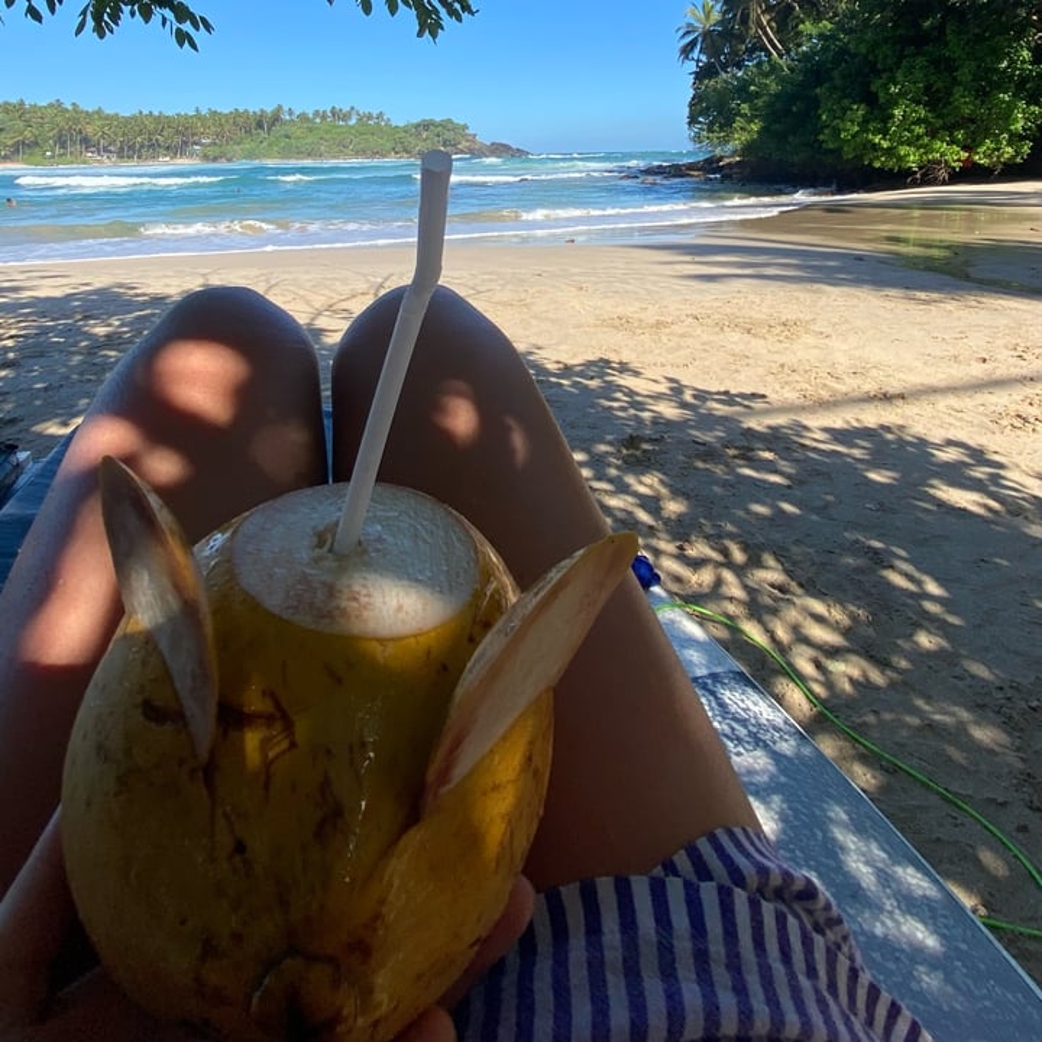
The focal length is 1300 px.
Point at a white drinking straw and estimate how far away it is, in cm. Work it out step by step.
Location: (400, 345)
Edge pixels: (345, 553), (446, 154)
Size in pixels = √((446 − 345)² + (553 − 154)²) = 412 px
Actual size ≈ 15.0 cm
Distance from the camera = focal length × actual size / size in pixels = 1300 × 15.0 / 412 = 47.3 cm
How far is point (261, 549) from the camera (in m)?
0.499
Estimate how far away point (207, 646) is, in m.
0.471
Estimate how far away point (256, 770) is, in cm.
47.2
